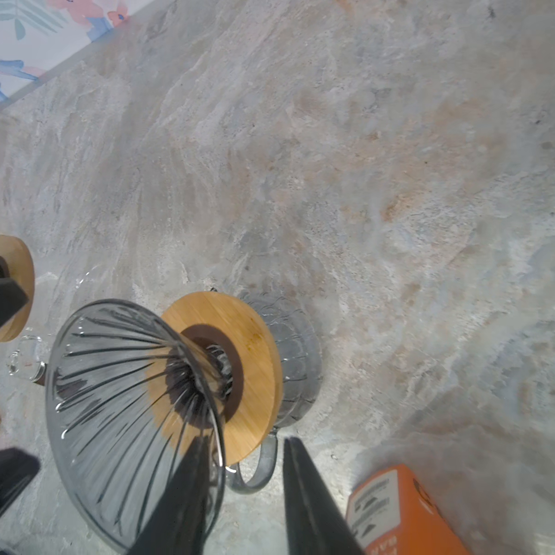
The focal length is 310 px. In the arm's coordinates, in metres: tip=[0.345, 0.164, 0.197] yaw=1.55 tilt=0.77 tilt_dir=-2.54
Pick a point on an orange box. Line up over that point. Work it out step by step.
Orange box: pixel (397, 514)
Where the gripper would land: (354, 370)
Error right in the picture ≈ 0.033 m
Error up in the picture ≈ -0.059 m
Picture right, in the arm's axes = (cos(yaw), sin(yaw)) = (cos(1.55), sin(1.55)) = (0.021, 1.000)
Picture up, in the arm's axes = (-sin(yaw), cos(yaw)) = (-1.000, 0.021)
Move = error right × picture right + error up × picture up = 0.033 × (0.021, 1.000) + (-0.059) × (-1.000, 0.021) = (0.060, 0.032) m
Goal = tip + move = (0.345, 0.164) + (0.060, 0.032) = (0.405, 0.196) m
Distance to move = √(0.060² + 0.032²) = 0.068 m
Lined up before the move (within 0.02 m)? 0.068 ≥ 0.02, so no
